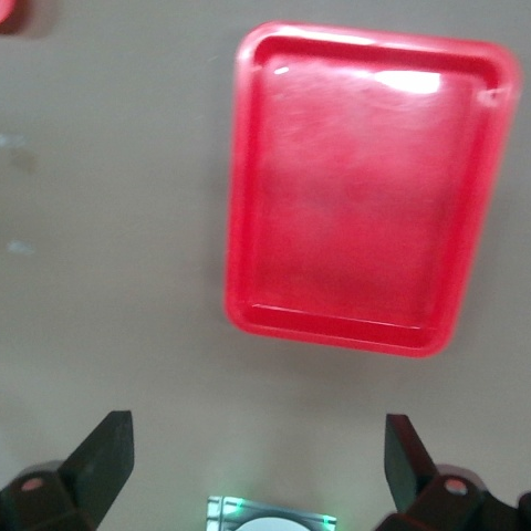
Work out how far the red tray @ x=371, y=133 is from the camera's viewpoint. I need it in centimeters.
44.7cm
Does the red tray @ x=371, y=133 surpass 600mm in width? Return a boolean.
false
